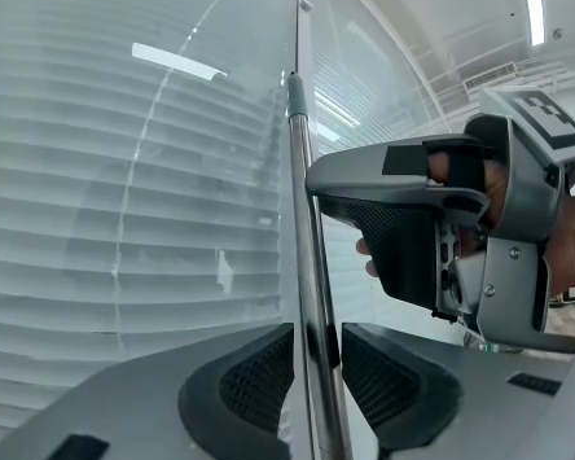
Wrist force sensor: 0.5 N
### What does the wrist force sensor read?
0.5 N

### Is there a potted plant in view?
No, there isn't.

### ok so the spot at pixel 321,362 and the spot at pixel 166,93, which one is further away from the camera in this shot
The spot at pixel 166,93.

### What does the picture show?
Gripper jaws close around a shiny metal pole, with another hand-held gripper beside it and white blinds behind glass in the background.

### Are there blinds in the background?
Yes, there are.

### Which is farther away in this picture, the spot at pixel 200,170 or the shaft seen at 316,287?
The spot at pixel 200,170.

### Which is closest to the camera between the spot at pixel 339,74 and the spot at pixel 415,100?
The spot at pixel 339,74.

